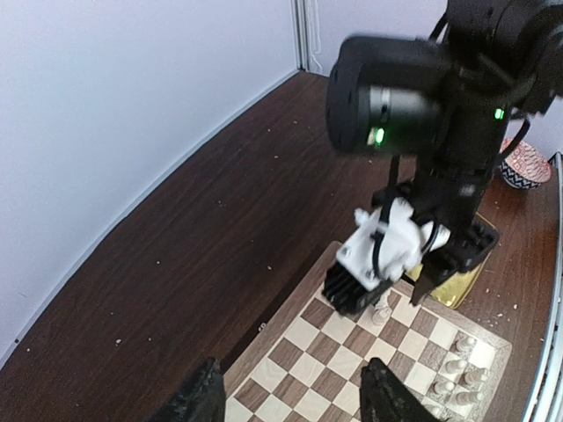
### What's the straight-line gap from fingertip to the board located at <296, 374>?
9.3 in

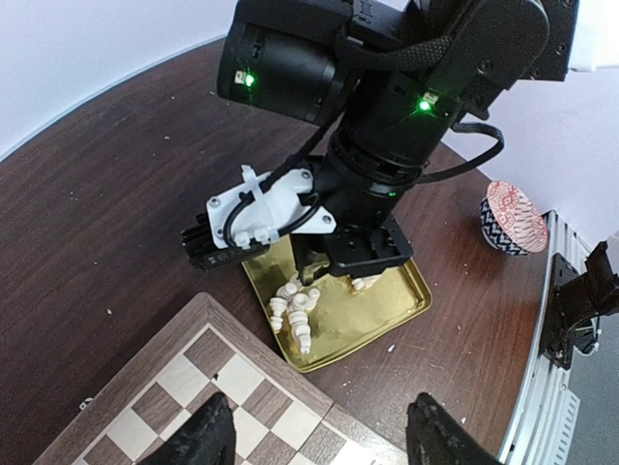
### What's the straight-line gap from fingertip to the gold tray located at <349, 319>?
8.7 in

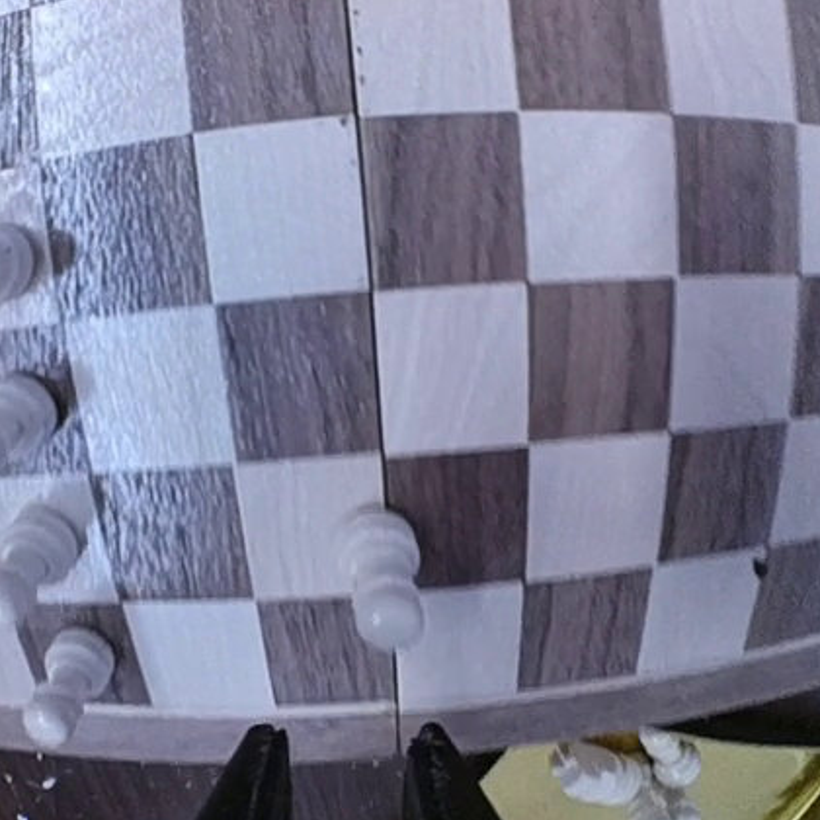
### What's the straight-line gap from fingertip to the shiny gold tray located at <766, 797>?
8.7 in

